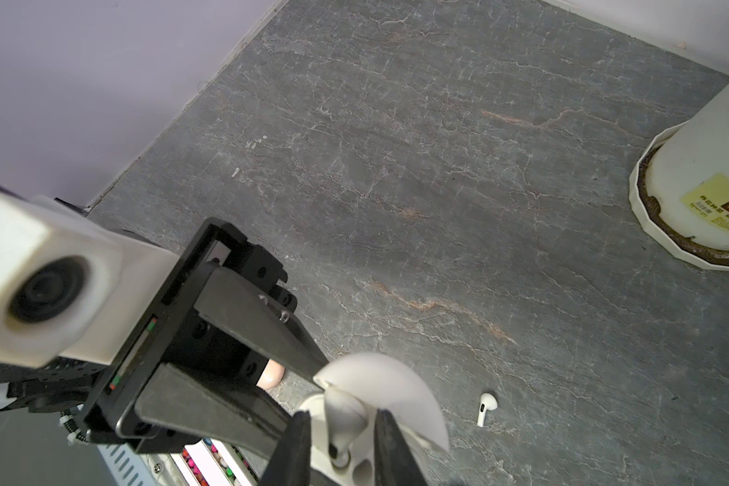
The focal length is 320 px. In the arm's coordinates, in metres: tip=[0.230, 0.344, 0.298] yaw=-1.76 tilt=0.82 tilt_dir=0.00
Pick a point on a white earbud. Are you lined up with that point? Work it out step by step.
White earbud: at (343, 408)
Where the gripper would land if lowered vertically: (342, 429)
Error right in the picture ≈ 0.000 m
Error up in the picture ≈ 0.005 m
Picture right, in the arm's axes = (cos(yaw), sin(yaw)) = (cos(-1.76), sin(-1.76)) = (-0.188, -0.982)
Picture up, in the arm's axes = (-sin(yaw), cos(yaw)) = (0.982, -0.188)
Move = error right * picture right + error up * picture up = 0.000 * (-0.188, -0.982) + 0.005 * (0.982, -0.188) = (0.005, -0.001) m
Target = tip + move = (0.230, 0.344) + (0.005, -0.001) = (0.235, 0.343) m
Length of the move = sqrt(0.005^2 + (-0.001)^2) = 0.005 m
Lined up (within 0.02 m)? 0.005 < 0.02, so yes
